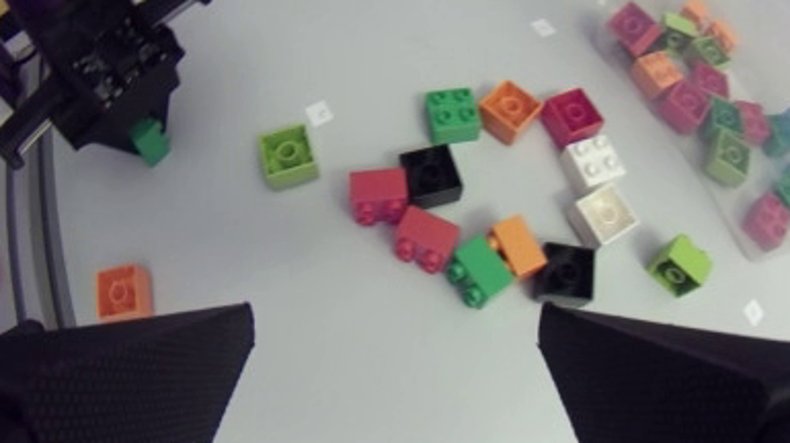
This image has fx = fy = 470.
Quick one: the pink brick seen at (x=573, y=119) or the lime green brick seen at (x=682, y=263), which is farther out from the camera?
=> the pink brick
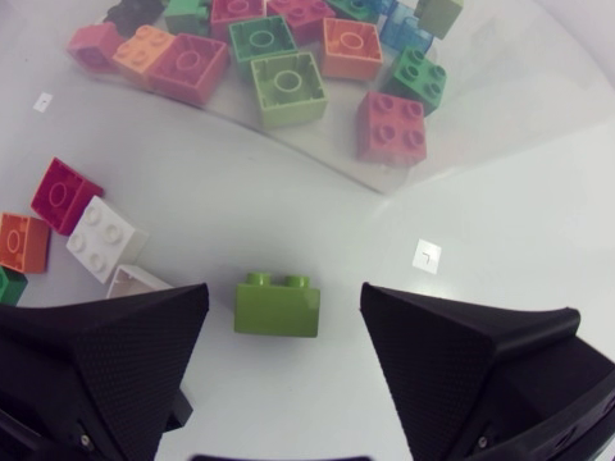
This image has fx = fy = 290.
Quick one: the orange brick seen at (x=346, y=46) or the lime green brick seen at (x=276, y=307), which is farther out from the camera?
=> the lime green brick
